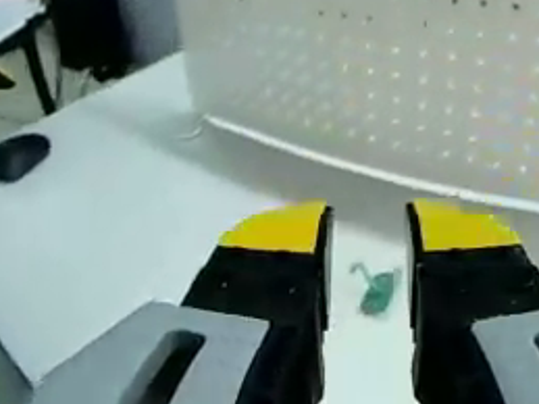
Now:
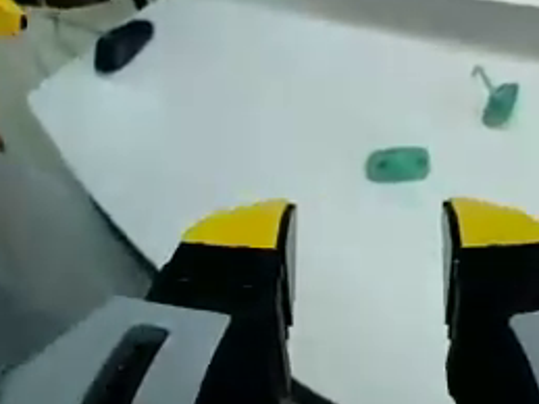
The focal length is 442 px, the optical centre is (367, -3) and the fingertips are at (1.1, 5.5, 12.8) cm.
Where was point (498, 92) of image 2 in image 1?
[378, 281]
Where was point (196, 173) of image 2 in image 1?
[80, 315]
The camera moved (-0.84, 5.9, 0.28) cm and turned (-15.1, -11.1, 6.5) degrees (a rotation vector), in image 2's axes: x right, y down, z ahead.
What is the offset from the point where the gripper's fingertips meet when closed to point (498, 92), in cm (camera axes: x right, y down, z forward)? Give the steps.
Match in image 1: (378, 281)
Lens distortion: too large to triangulate
Estimated depth ≈ 32.7 cm
Right of the camera ≈ 10.1 cm
Down from the camera ≈ 7.4 cm
From the fingertips = (right, down, depth) − fingertips = (10.1, 7.4, 32.7) − (1.1, 5.5, 12.8) = (9.0, 1.9, 19.9) cm
If I closed now, would that point be between the fingertips? no
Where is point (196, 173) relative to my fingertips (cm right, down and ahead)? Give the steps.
Match in image 1: (80, 315)
Lens distortion: too large to triangulate
Estimated depth ≈ 32.0 cm
Right of the camera ≈ -13.9 cm
Down from the camera ≈ 14.4 cm
From the fingertips = (right, down, depth) − fingertips = (-13.9, 14.4, 32.0) − (1.1, 5.5, 12.8) = (-15.0, 8.9, 19.2) cm
If I closed now, would that point be between the fingertips? no
